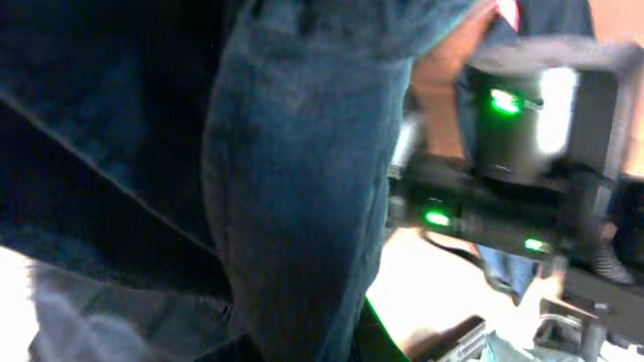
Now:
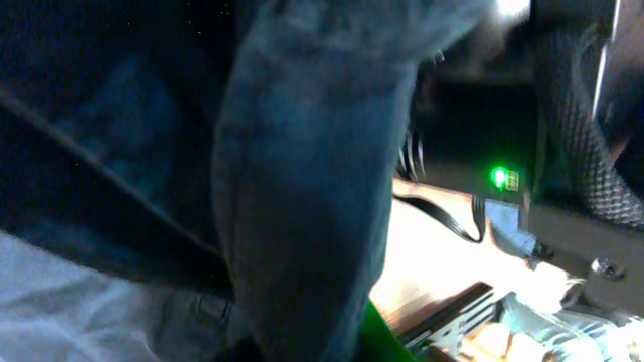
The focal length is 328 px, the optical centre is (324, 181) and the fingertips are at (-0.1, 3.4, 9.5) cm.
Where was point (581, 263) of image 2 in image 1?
[590, 304]
